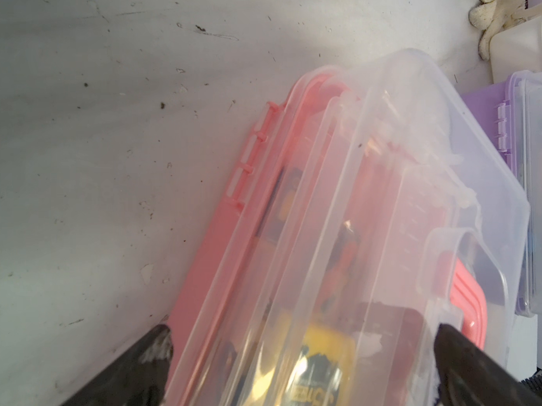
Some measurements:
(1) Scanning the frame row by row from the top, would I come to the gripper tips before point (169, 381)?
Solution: yes
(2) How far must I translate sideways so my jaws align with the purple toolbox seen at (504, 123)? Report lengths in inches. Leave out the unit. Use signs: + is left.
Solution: -8.9
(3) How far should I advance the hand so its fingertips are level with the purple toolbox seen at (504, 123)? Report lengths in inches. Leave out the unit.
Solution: 9.3
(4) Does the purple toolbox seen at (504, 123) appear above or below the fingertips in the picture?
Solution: above
